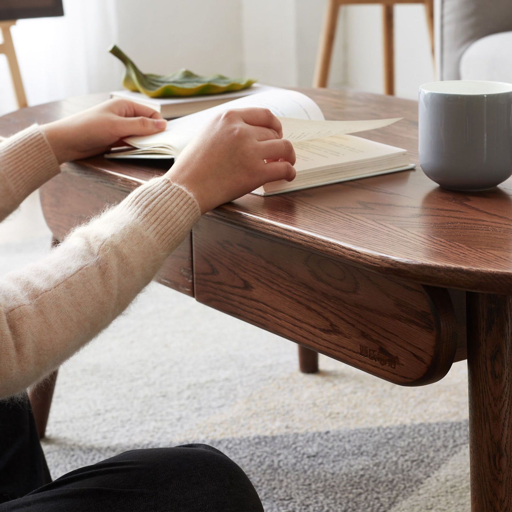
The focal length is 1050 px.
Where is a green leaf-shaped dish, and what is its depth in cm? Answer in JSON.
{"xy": [175, 81], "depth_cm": 139.1}
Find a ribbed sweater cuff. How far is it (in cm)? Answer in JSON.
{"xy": [163, 210], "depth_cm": 90.3}
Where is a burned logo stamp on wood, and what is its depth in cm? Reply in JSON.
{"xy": [379, 356], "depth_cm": 88.1}
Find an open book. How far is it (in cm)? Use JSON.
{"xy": [302, 132], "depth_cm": 102.8}
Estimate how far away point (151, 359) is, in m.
1.635
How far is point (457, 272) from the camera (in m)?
0.793
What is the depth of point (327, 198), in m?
0.957
